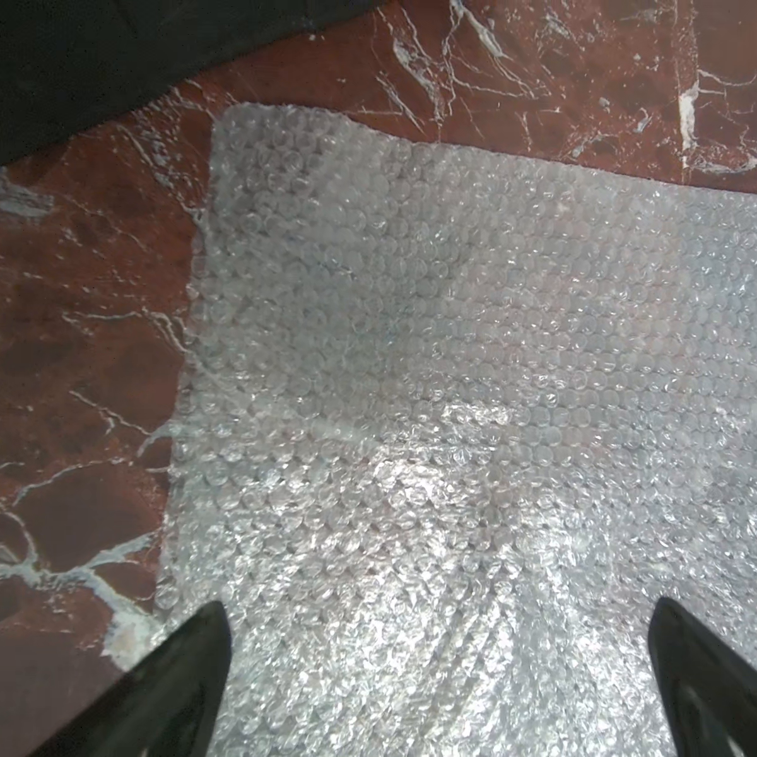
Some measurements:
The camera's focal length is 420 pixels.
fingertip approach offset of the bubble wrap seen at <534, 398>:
12.9 cm
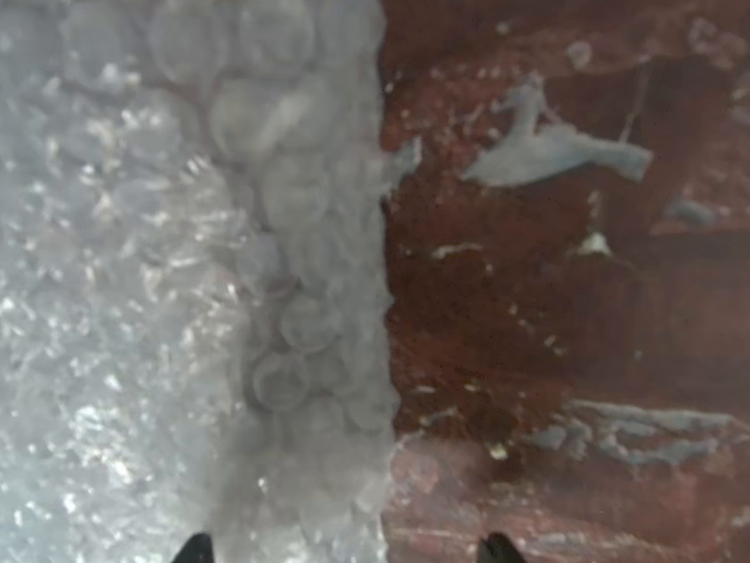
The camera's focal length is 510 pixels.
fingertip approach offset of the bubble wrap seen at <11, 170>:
1.6 cm
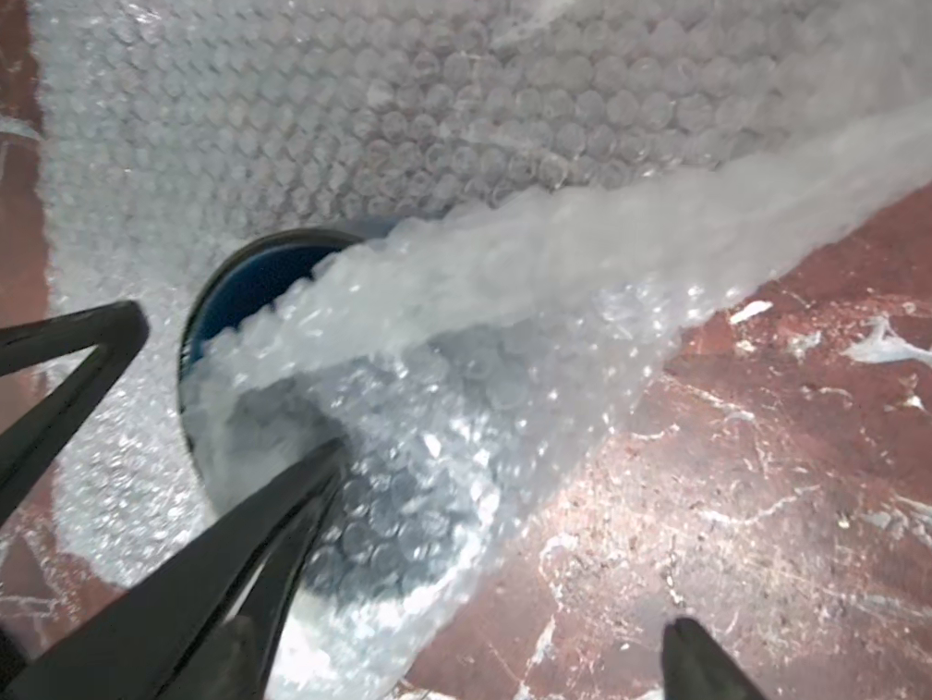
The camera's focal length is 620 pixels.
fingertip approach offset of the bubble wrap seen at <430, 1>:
16.8 cm
